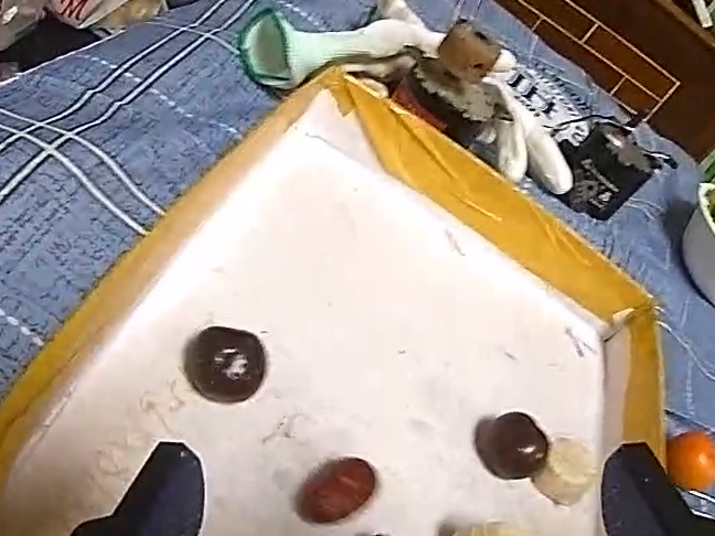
**Measured against the dark round fruit at <226, 358>, does the yellow-rimmed tray at <409, 293> sit left or right in the frame?**
right

**The dark round fruit at <226, 358> narrower than 1.2 centimetres?**
No

